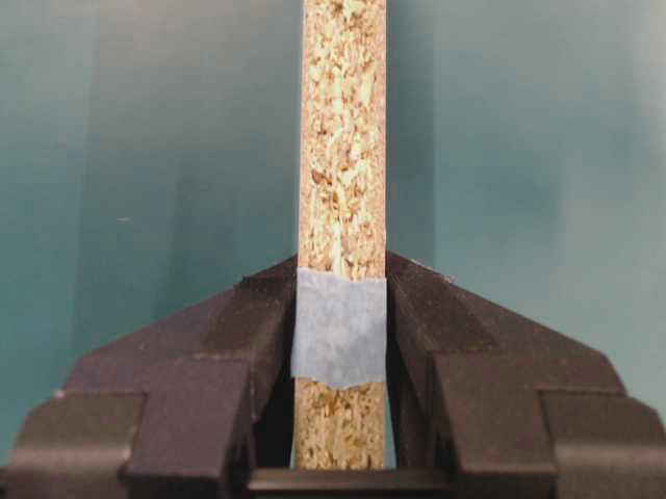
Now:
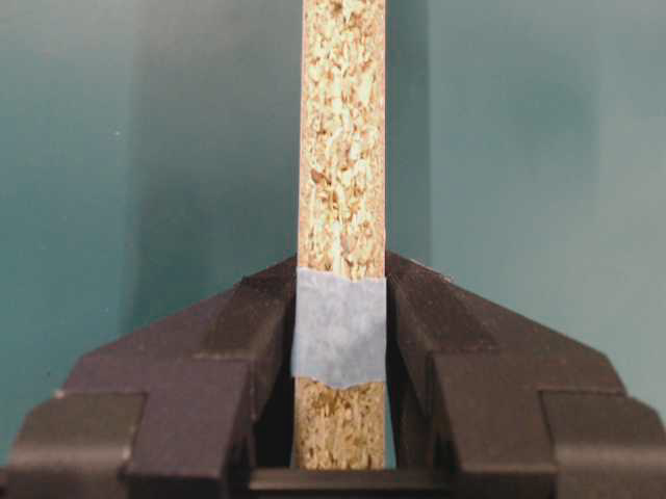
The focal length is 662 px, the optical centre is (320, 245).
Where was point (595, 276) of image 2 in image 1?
[562, 305]
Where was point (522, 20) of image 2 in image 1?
[502, 79]
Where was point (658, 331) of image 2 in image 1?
[617, 355]
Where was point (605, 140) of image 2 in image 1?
[572, 186]
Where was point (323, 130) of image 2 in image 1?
moved
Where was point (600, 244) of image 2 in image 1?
[567, 278]
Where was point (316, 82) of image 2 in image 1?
moved
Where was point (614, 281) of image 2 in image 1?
[579, 310]
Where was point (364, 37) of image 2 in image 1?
moved
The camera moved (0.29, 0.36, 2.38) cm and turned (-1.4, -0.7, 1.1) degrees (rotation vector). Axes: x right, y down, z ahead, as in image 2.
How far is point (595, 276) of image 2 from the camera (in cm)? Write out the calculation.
In image 1: (562, 305)
Lens distortion: small
With the camera's turn undone = (562, 305) rotated by (1.4, 0.7, -1.1) degrees = (572, 284)
Shift in x = 572 - 595 = -23 px
Pixels from centre = 572 - 320 = 252 px
Depth = (focal length · move right - pixels from centre · move ahead) / shift = (662 · 0.29 - 252 · 2.38) / (-23) = (191.98 - 599.76) / (-23) = -407.78 / (-23) = 17.7 cm
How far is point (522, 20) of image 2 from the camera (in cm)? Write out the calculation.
In image 1: (502, 79)
Lens distortion: small
With the camera's turn undone = (502, 79) rotated by (1.4, 0.7, -1.1) degrees = (509, 58)
Shift in y = 58 - 20 = 38 px
Pixels from centre = 58 - 245 = -187 px
Depth = (focal length · move down - pixels from centre · move ahead) / shift = (662 · 0.36 - (-187) · 2.38) / 38 = (238.32 - (-445.06)) / 38 = 683.38 / 38 = 18.0 cm
